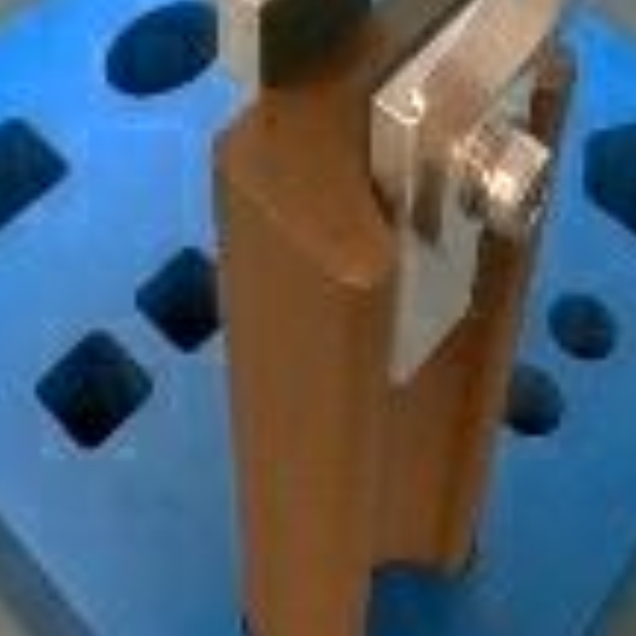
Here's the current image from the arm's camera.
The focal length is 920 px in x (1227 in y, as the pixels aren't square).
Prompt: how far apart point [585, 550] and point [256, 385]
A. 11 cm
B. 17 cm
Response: A

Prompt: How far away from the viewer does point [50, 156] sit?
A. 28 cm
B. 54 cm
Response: A

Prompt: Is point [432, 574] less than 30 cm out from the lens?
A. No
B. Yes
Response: B

